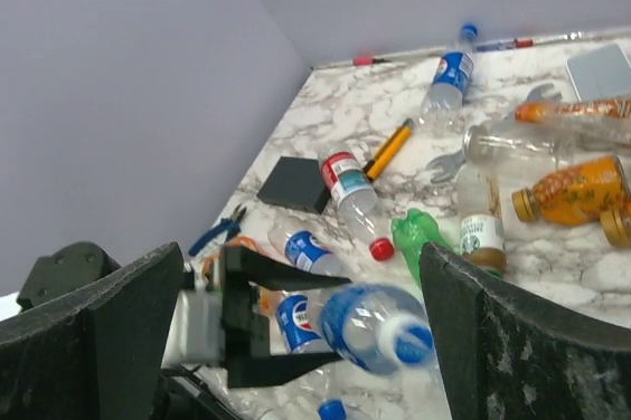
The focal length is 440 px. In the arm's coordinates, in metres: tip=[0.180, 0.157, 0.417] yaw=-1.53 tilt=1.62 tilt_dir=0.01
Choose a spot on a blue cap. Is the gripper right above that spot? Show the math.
Blue cap: pixel (415, 340)
Going straight down, the gripper lands: below the picture
Offset right in the picture ≈ -0.007 m
Offset up in the picture ≈ 0.022 m
Picture right, in the arm's axes = (cos(yaw), sin(yaw)) = (cos(-1.53), sin(-1.53)) = (0.041, -0.999)
Picture up, in the arm's axes = (-sin(yaw), cos(yaw)) = (0.999, 0.041)
Move = offset right × picture right + offset up × picture up = -0.007 × (0.041, -0.999) + 0.022 × (0.999, 0.041) = (0.022, 0.008) m
Goal = tip + move = (0.180, 0.157) + (0.022, 0.008) = (0.202, 0.165) m
Length of the move = √(0.022² + 0.008²) = 0.023 m
Lined up (within 0.02 m)? 0.023 ≥ 0.02, so no
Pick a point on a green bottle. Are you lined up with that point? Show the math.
Green bottle: pixel (415, 230)
Going straight down, the gripper lands: below the picture
Offset right in the picture ≈ -0.050 m
Offset up in the picture ≈ 0.261 m
Picture right, in the arm's axes = (cos(yaw), sin(yaw)) = (cos(-1.53), sin(-1.53)) = (0.041, -0.999)
Picture up, in the arm's axes = (-sin(yaw), cos(yaw)) = (0.999, 0.041)
Move = offset right × picture right + offset up × picture up = -0.050 × (0.041, -0.999) + 0.261 × (0.999, 0.041) = (0.259, 0.061) m
Goal = tip + move = (0.180, 0.157) + (0.259, 0.061) = (0.439, 0.218) m
Length of the move = √(0.259² + 0.061²) = 0.266 m
Lined up (within 0.02 m)? 0.266 ≥ 0.02, so no
